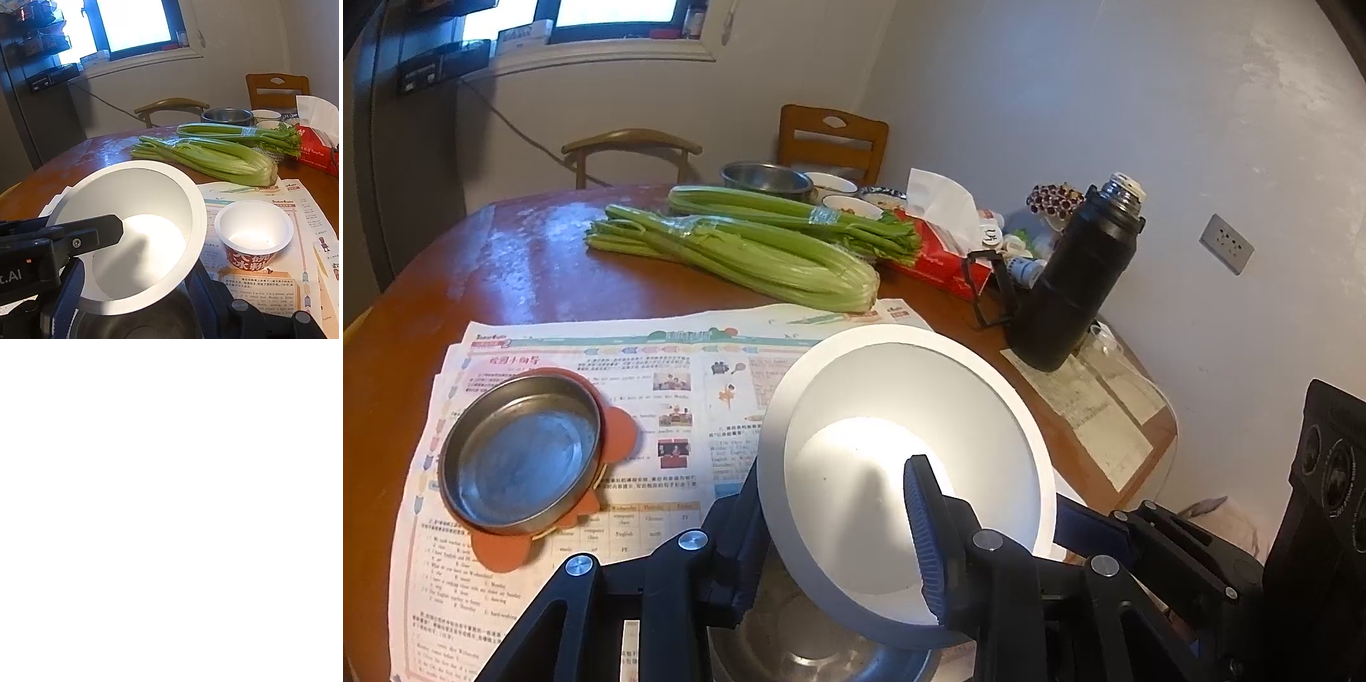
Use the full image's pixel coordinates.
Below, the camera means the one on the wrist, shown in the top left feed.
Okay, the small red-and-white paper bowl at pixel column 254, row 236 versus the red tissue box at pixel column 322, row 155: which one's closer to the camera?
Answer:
small red-and-white paper bowl
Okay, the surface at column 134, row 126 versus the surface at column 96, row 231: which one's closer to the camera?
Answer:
surface at column 96, row 231
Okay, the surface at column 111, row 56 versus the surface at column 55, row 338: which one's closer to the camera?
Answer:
surface at column 55, row 338
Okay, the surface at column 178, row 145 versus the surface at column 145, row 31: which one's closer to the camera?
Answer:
surface at column 178, row 145
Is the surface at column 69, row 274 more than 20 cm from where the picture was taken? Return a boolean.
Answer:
false
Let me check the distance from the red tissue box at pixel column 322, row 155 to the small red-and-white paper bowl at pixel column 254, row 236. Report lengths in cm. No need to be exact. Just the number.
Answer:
29
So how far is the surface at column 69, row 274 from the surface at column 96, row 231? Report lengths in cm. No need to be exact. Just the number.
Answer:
3
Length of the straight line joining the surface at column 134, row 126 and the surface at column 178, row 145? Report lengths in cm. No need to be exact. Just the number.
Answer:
110
